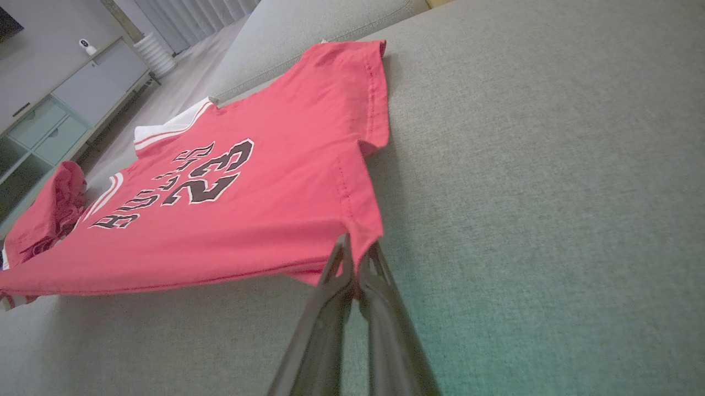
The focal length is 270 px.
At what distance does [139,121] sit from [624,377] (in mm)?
2927

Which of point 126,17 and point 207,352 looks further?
point 126,17

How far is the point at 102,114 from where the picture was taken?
208.8 centimetres

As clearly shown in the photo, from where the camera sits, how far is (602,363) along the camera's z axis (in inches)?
4.31

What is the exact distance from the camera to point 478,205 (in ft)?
0.529

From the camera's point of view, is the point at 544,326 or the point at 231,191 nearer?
the point at 544,326

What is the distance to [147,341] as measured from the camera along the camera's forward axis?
21.6cm

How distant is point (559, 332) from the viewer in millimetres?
120

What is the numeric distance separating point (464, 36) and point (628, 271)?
0.828 ft

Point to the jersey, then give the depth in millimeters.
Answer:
[275,220], 161 millimeters

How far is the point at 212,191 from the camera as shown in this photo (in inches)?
9.22

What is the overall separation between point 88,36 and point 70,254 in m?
3.654

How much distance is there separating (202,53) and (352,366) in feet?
11.973

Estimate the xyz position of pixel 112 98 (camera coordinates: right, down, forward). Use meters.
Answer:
(-2.017, -1.024, 2.191)

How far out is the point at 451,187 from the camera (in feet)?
0.569

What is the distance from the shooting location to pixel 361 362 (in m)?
0.147

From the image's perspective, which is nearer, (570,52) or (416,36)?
(570,52)

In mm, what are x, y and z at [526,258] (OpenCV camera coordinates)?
(90, 20, 139)
